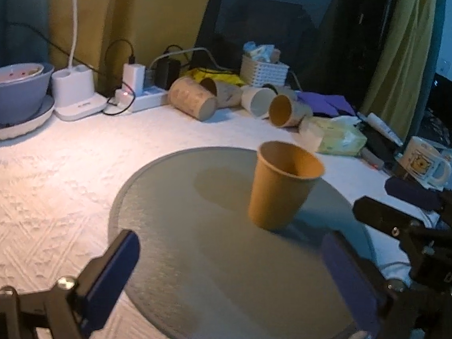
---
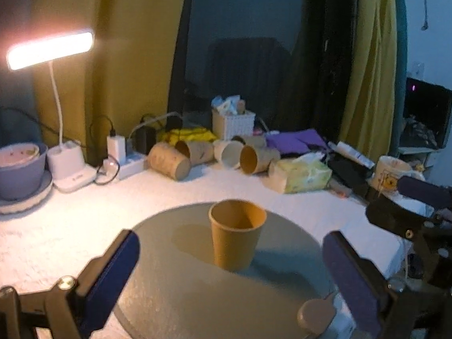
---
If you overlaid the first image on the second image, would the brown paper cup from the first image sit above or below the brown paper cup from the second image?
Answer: above
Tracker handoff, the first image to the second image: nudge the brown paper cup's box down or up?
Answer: down
